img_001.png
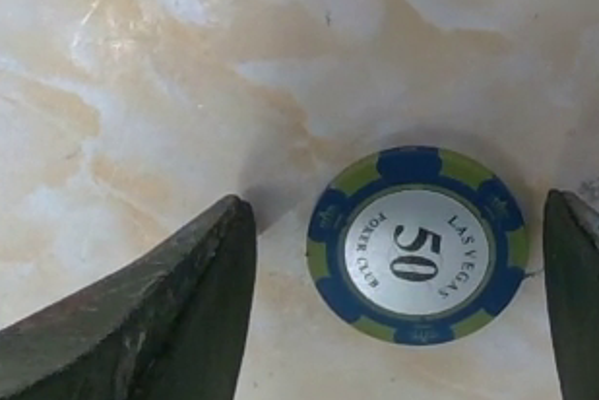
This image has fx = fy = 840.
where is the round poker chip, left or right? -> right
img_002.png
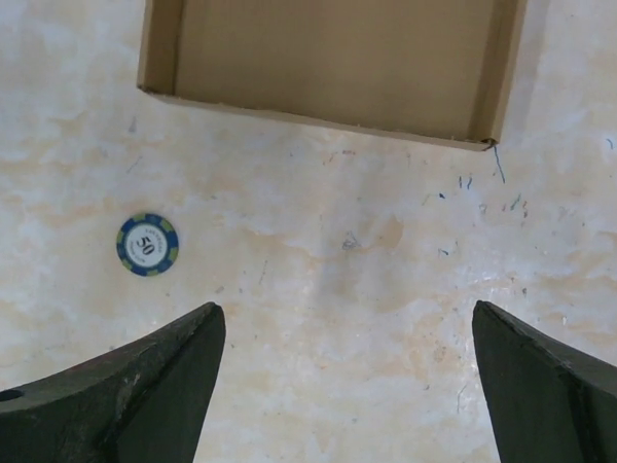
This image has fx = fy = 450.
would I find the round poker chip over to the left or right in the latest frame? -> left
